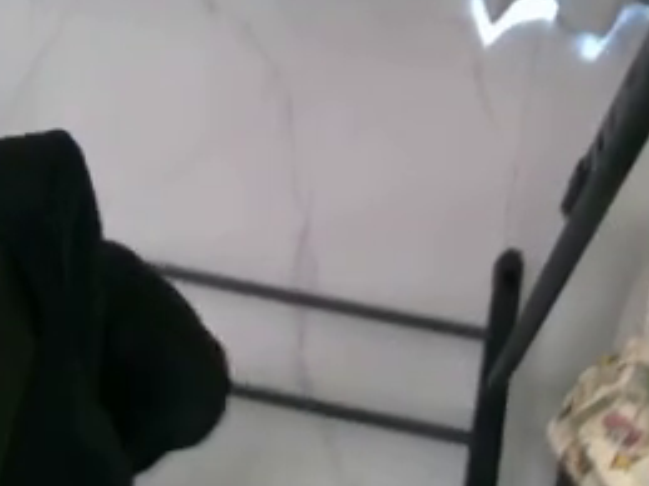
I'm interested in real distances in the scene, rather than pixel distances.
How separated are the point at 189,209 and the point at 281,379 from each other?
0.292m

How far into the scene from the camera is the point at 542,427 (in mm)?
1048

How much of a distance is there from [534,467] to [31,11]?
1.073m

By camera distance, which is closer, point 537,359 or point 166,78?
point 537,359

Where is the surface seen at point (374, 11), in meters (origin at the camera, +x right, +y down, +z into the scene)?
(0.086, -0.398, 1.368)

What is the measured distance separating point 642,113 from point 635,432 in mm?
218

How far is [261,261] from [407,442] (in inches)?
12.42

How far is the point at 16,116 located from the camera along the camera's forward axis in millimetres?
1265

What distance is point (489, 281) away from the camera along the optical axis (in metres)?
1.144

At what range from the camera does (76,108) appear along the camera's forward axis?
127.1 centimetres

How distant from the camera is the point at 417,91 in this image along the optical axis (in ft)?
4.249

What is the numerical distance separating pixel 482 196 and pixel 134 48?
618 millimetres

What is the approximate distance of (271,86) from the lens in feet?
4.254

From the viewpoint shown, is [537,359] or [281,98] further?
[281,98]

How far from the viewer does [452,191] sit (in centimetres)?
121.1

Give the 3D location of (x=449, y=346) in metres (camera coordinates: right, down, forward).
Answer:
(0.167, 0.136, 1.098)

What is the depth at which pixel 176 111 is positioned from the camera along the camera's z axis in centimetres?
127.1

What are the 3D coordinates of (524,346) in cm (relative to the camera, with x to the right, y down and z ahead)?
(21.5, 11.0, 88.4)

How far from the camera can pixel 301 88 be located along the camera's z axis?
4.248ft

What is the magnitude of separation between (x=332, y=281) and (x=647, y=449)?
61.7 cm

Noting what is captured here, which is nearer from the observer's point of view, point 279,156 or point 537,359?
point 537,359
